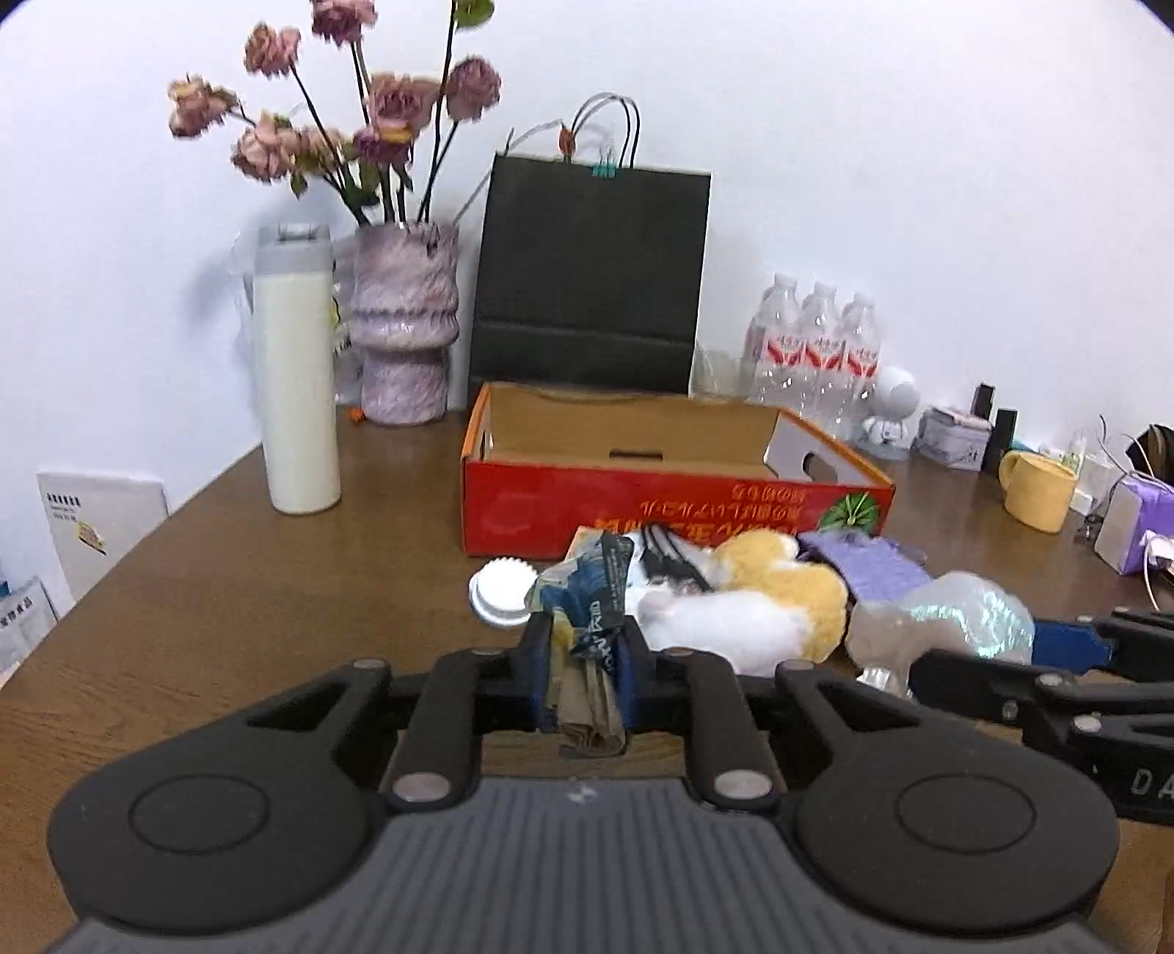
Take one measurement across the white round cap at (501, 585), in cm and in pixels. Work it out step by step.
Real size ~ 4.1 cm
Opposite edges: (492, 626), (508, 558)
Apparent size = sqrt((508 - 492)**2 + (626 - 558)**2) = 70 px
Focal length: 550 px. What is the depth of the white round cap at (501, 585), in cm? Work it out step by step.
Distance = focal length * real size / apparent size = 550 * 4.1 / 70 = 32.2 cm
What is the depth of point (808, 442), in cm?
53.1
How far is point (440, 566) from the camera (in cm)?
35.7
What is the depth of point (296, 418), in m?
0.37
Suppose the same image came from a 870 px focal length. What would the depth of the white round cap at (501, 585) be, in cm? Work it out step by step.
Distance = focal length * real size / apparent size = 870 * 4.1 / 70 = 51.0 cm
